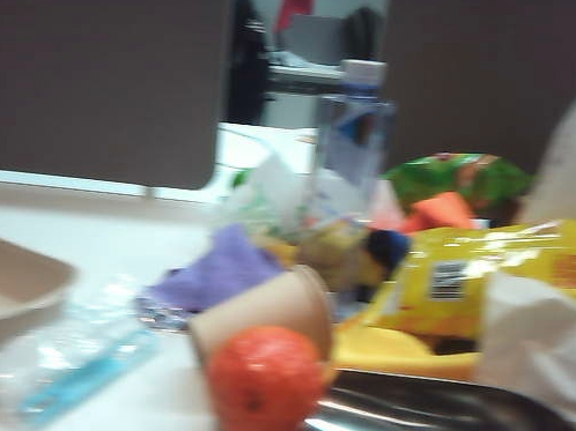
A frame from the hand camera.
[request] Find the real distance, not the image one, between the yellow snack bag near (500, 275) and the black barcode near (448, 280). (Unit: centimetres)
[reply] It comes to 4.0 cm.
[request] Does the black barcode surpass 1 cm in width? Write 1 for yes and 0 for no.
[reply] 1
